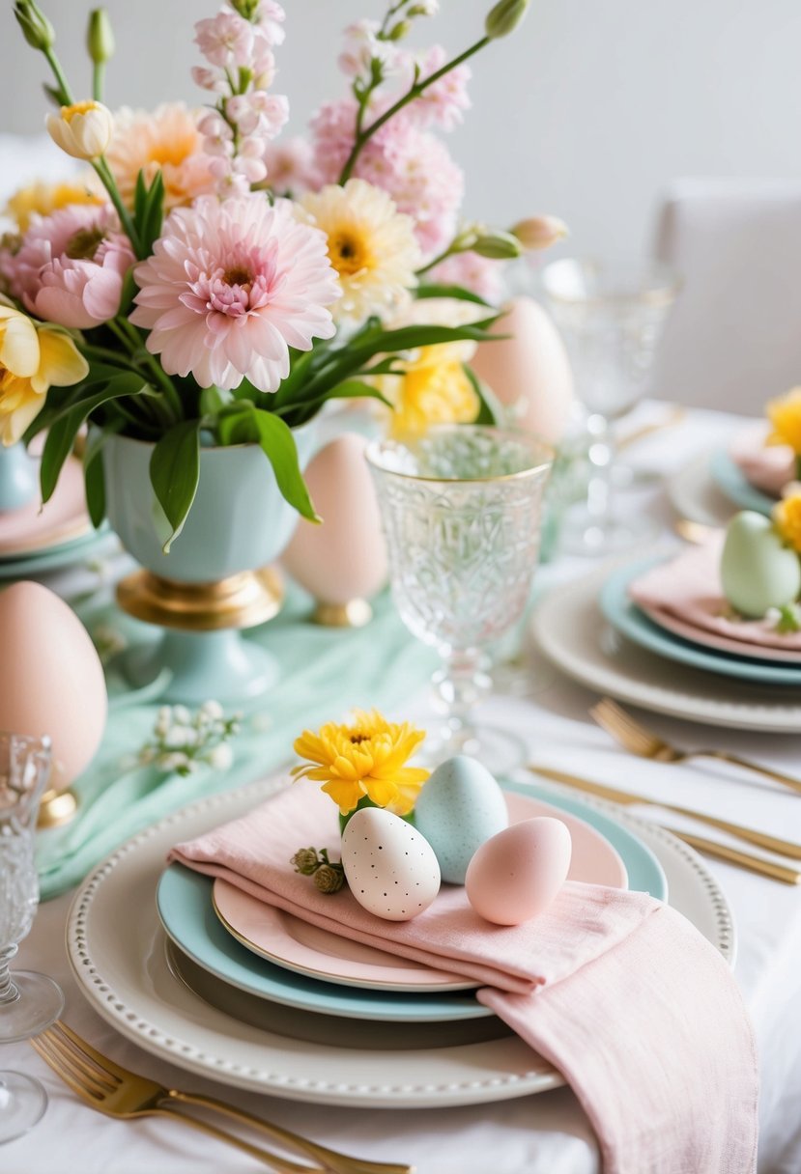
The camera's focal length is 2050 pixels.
The z-distance from the camera to the white charger plate at (298, 1063) is 36.4 in.
Between the pink plate at (379, 964) and the glass drinking vessel at (463, 559), the more distant from the lens is the glass drinking vessel.
In this image, the depth of the mint green plate at (347, 999) is roughly 37.6 in.
In terms of distance to the camera, between the point at (332, 935) and the point at (385, 146) the larger belongs to the point at (385, 146).
The camera sees the point at (736, 773) at a depth of 49.4 in.
From where the picture was taken, the point at (450, 828) is about 40.7 in away.
